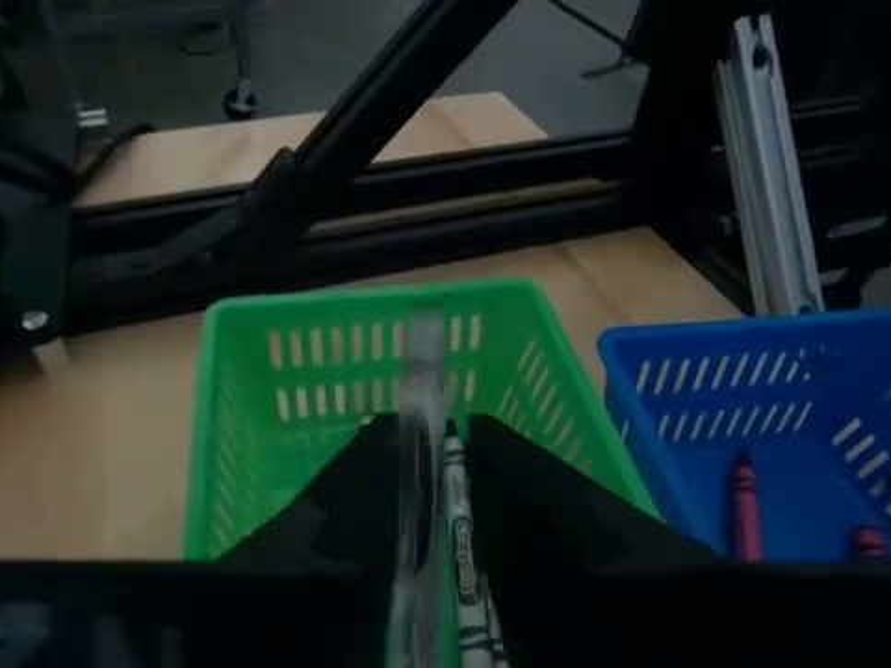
For the gripper to line itself up with the green tray at x=303, y=351, does it need to move left or right? Answer: left
Would a 0.06 m advance along the gripper axis move the fingertips beyond the level of the blue tray at x=836, y=392? Yes or no? Answer: no
Tell me if the fingertips are on the left or right side of the blue tray at x=836, y=392 as seen in the image. Answer: left
